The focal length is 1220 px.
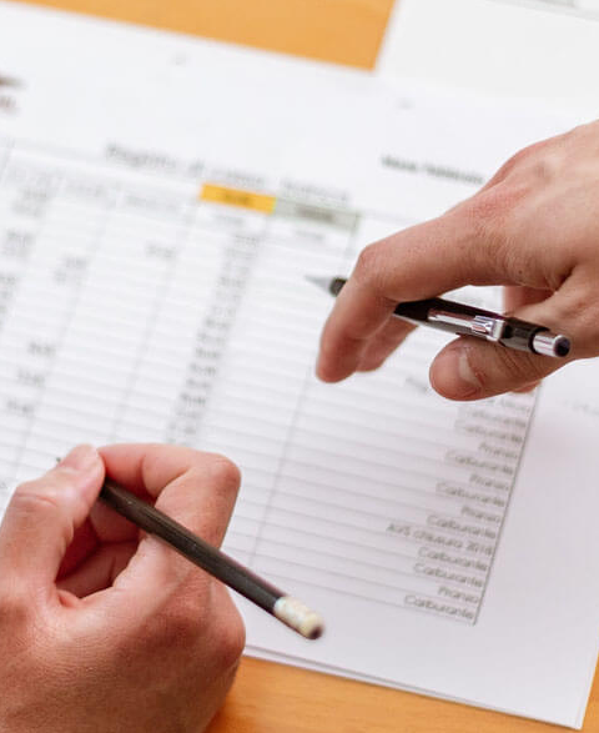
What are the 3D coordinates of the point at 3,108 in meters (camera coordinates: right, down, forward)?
(-0.17, -0.15, 0.69)

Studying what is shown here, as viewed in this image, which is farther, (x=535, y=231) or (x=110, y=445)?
(x=110, y=445)

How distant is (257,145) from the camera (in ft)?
2.19

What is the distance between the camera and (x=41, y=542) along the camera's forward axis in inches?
20.9

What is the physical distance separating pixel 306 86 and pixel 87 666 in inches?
13.1

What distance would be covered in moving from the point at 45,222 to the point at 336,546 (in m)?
0.24

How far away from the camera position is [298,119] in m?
0.67

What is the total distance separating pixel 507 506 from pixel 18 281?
11.1 inches

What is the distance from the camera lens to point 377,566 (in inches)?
23.3

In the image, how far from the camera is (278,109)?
2.20ft

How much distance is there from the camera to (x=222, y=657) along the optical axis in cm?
54

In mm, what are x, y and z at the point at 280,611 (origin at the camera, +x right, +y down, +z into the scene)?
(-7, 91, 457)

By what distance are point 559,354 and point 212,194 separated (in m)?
0.24

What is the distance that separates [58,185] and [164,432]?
156 mm

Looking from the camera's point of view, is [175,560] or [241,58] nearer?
[175,560]

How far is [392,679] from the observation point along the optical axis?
571mm

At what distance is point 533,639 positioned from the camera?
0.57m

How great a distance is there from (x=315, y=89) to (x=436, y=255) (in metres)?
0.19

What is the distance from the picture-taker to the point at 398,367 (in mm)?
625

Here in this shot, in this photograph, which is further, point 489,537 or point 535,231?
point 489,537

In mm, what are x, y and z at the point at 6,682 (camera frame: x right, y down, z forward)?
(-127, 136, 532)
